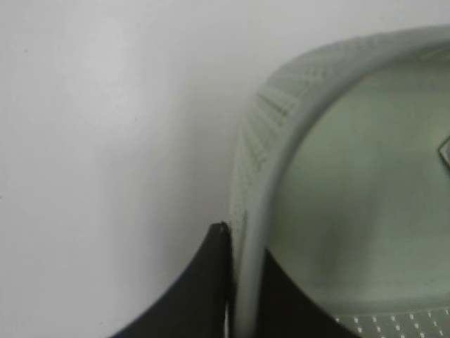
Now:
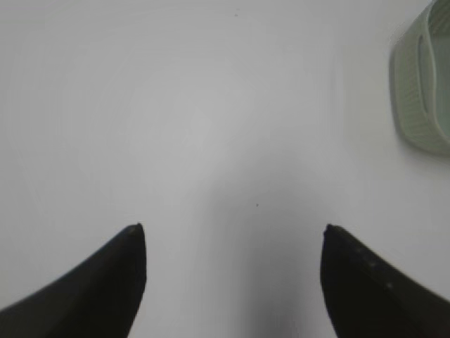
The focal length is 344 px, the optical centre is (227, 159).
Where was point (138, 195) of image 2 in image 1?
out of view
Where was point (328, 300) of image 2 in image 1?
on the gripper
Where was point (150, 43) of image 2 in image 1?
out of view
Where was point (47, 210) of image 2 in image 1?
out of view
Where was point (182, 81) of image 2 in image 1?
out of view
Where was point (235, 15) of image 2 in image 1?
out of view
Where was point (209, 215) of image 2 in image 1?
out of view
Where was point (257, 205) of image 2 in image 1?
out of view
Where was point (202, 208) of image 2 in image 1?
out of view
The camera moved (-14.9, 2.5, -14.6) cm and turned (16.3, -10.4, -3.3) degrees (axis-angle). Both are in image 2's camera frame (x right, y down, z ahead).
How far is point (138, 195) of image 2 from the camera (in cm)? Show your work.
In image 1: out of view, so can't triangulate
Depth ≈ 38.4 cm
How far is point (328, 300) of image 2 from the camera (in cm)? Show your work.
In image 1: it moves with the camera, so can't triangulate
Depth ≈ 11.1 cm
